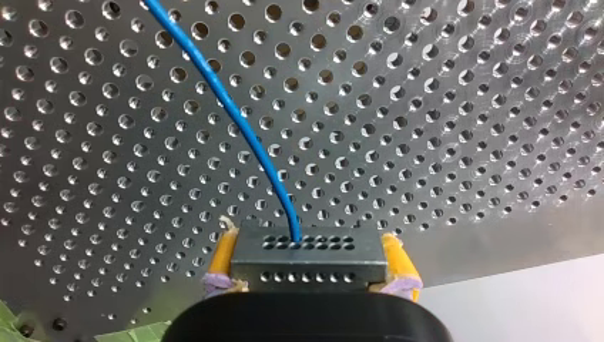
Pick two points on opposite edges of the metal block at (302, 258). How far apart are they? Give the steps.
Physical size ≈ 4.0 cm
Edges: (234, 257), (385, 260)
Apparent size = √((385 - 234)² + (260 - 257)²) = 151 px
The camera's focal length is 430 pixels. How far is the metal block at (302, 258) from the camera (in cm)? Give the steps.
Depth = focal length · physical size / apparent size = 430 · 4.0 / 151 = 11.4 cm
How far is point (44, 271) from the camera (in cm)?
32.1
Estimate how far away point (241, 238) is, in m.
0.122
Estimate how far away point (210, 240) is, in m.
0.312
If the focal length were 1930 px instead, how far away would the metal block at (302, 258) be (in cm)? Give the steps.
Depth = focal length · physical size / apparent size = 1930 · 4.0 / 151 = 51.1 cm
